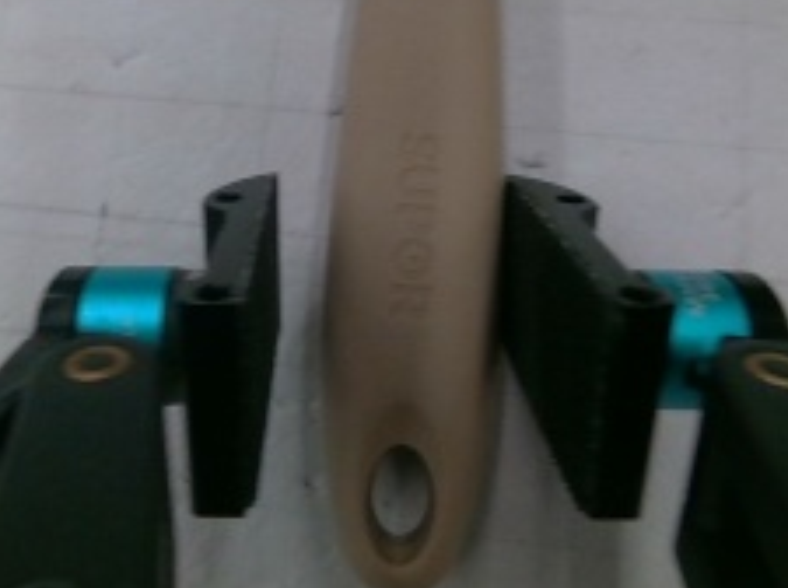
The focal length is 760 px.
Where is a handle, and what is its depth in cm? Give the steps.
Location: (415, 229)
Edge pixels: (339, 187), (500, 190)
Size in the image = sqrt((500 - 339)**2 + (190 - 187)**2) = 161 px
Physical size ~ 1.9 cm
Distance = focal length * physical size / size in the image = 760 * 1.9 / 161 = 9.0 cm
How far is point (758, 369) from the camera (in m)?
0.06
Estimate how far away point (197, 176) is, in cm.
12.0
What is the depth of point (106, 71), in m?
0.12
